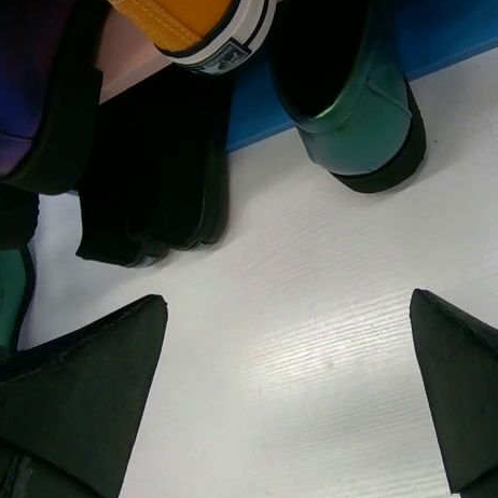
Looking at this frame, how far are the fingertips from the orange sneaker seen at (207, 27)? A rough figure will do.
Roughly 13cm.

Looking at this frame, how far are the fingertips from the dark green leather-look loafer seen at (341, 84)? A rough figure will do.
Roughly 13cm.

